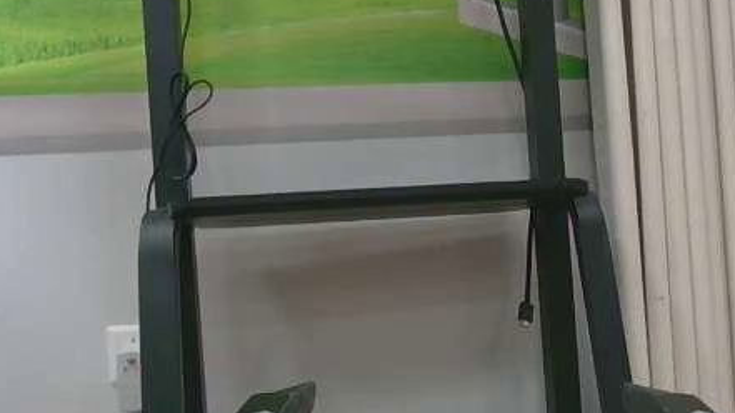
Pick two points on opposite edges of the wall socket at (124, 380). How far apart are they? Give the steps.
True size ≈ 12.4 cm
Opposite edges: (121, 325), (126, 411)
Size in the image = sqrt((126 - 121)^2 + (411 - 325)^2) = 86 px
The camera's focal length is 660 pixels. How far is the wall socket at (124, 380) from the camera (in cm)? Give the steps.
Distance from the camera = focal length * true size / size in the image = 660 * 12.4 / 86 = 95.2 cm
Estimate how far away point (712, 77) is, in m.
0.971
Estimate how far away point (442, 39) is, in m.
1.026
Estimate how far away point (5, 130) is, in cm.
91.3
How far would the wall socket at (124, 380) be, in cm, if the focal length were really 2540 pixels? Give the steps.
Distance from the camera = focal length * true size / size in the image = 2540 * 12.4 / 86 = 366.2 cm
